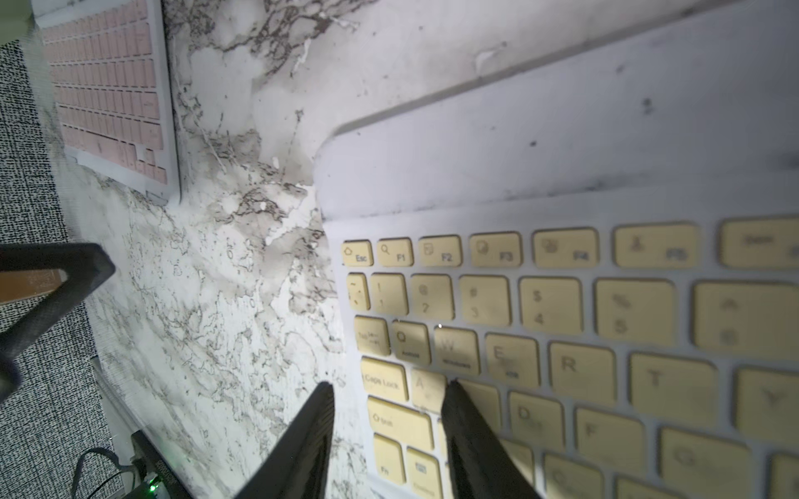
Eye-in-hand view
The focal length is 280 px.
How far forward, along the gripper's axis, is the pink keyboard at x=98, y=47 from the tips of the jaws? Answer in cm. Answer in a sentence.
Ignoring sideways offset, the pink keyboard at x=98, y=47 is ahead of the fingertips along the approach axis by 18.2cm.
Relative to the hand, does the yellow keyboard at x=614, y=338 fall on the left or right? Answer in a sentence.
To grasp the yellow keyboard at x=614, y=338, the jaws have to slide right.
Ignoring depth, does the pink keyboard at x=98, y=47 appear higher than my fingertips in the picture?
Yes.
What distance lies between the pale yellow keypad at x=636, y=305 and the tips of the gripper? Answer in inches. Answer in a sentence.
Right now, the pale yellow keypad at x=636, y=305 is 2.9in from the gripper tips.
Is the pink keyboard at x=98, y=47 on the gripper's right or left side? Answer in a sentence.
In this image, the pink keyboard at x=98, y=47 sits on the gripper's left.
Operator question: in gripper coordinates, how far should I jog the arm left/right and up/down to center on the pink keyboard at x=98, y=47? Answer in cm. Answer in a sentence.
To center the pink keyboard at x=98, y=47 on the tool axis, the gripper moves 21.9cm left and 11.7cm up.
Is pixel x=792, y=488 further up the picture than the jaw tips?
No.
